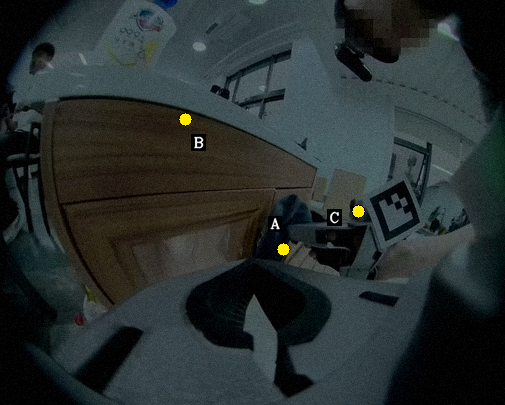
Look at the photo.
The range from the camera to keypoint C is 0.128 m.
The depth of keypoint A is 0.194 m.
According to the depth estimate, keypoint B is 0.082 m from the camera.
